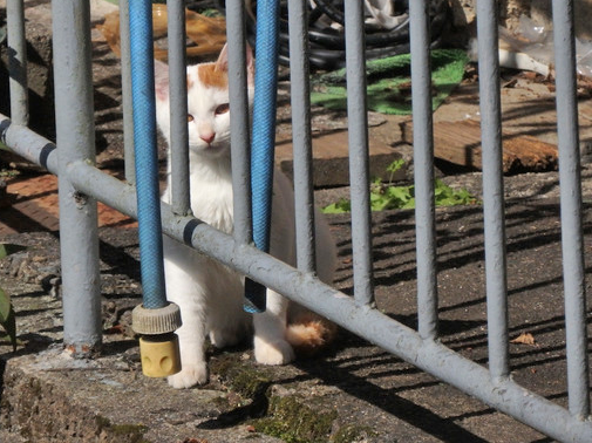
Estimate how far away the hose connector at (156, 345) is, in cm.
655.8
